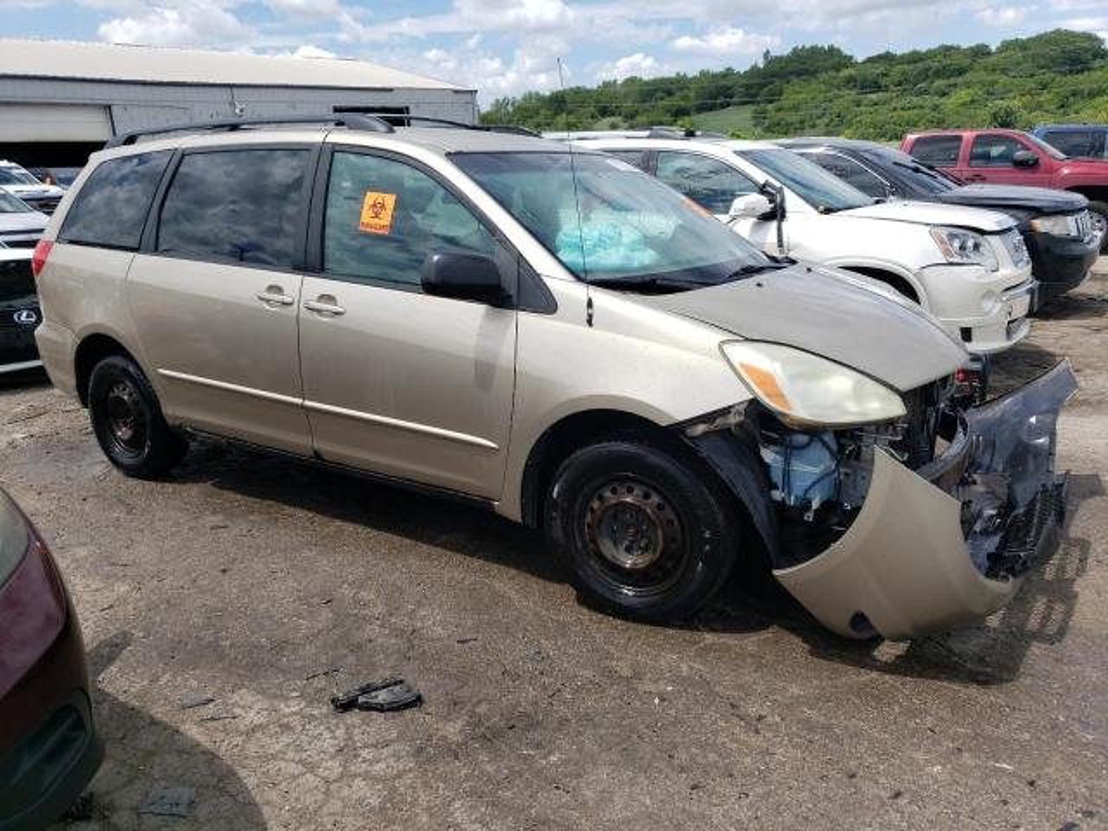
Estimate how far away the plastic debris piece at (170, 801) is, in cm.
265.4
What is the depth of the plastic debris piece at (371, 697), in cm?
312.3
